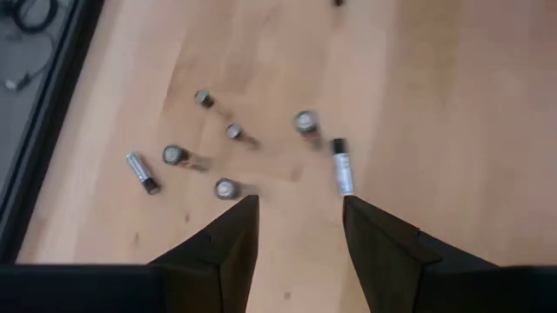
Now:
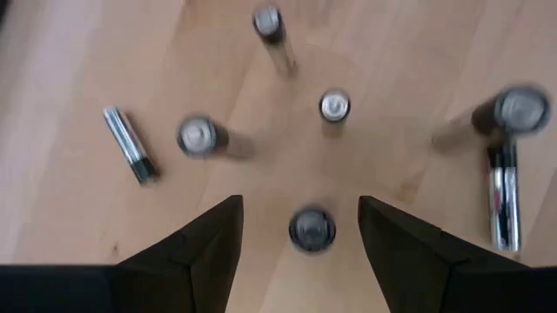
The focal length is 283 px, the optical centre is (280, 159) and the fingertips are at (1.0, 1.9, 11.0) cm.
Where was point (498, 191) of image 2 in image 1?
[336, 166]
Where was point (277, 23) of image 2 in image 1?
[205, 96]
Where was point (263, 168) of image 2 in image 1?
[218, 174]
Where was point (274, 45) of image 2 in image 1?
[209, 107]
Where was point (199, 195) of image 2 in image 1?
[184, 196]
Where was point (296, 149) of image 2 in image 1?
[235, 160]
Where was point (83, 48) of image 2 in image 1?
[113, 120]
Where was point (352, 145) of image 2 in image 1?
[264, 153]
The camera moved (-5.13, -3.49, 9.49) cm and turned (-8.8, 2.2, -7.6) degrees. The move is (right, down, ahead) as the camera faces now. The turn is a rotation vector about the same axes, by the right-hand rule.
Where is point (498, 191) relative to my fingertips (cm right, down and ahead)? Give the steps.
Match in image 1: (336, 166)
Lens distortion: small
Without the rotation = (336, 166) rotated by (8.8, -2.2, 7.6) degrees = (327, 129)
Parallax in x = 327 - 498 = -171 px
Pixels from centre = 327 - 280 = 47 px
Depth = (focal length · move right - pixels from centre · move ahead) / parallax = (283 · (-5.13) - 47 · 9.49) / (-171) = (-1451.79 - 446.03) / (-171) = -1897.82 / (-171) = 11.1 cm
Right of the camera = (x - centre x) · depth / focal length = (498 - 280) · 11.1 / 283 = 8.6 cm
Down from the camera = (y - centre y) · depth / focal length = (191 - 159) · 11.1 / 283 = 1.3 cm
Offset = (right, down, depth) - fingertips = (8.6, 1.3, 11.1) - (1.0, 1.9, 11.0) = (7.6, -0.6, 0.1) cm
Between the fingers? no
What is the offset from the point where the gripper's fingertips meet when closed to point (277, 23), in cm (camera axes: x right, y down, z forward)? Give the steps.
Match in image 1: (205, 96)
Lens distortion: small
Without the rotation = (205, 96) rotated by (8.8, -2.2, 7.6) degrees = (202, 37)
Parallax in x = 202 - 277 = -75 px
Pixels from centre = 202 - 280 = -78 px
Depth = (focal length · move right - pixels from centre · move ahead) / parallax = (283 · (-5.13) - (-78) · 9.49) / (-75) = (-1451.79 - (-740.22)) / (-75) = -711.57 / (-75) = 9.5 cm
Right of the camera = (x - centre x) · depth / focal length = (277 - 280) · 9.5 / 283 = -0.1 cm
Down from the camera = (y - centre y) · depth / focal length = (23 - 159) · 9.5 / 283 = -4.6 cm
Offset = (right, down, depth) - fingertips = (-0.1, -4.6, 9.5) - (1.0, 1.9, 11.0) = (-1.1, -6.5, -1.5) cm
Between the fingers? no
